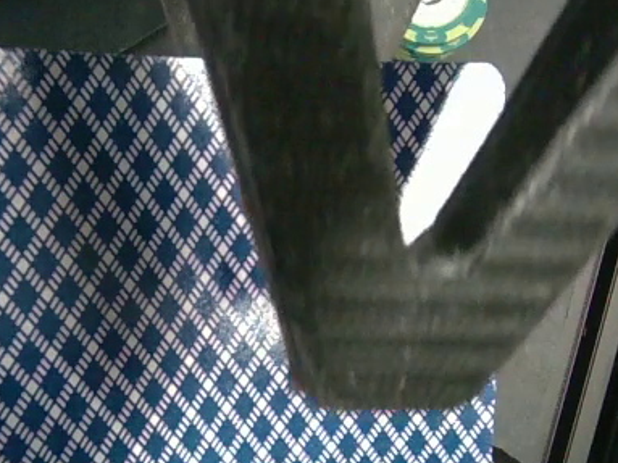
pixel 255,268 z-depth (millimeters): 69
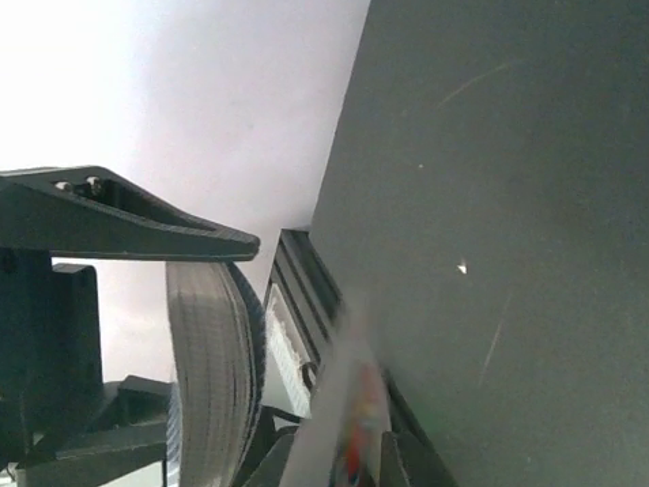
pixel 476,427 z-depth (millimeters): 300
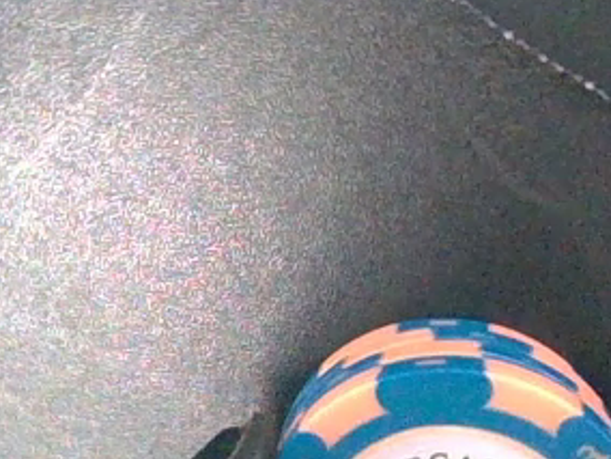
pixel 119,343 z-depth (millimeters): 104
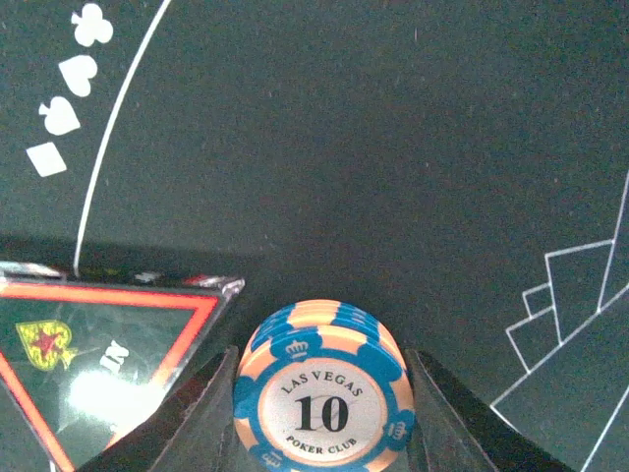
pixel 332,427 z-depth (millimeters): 83
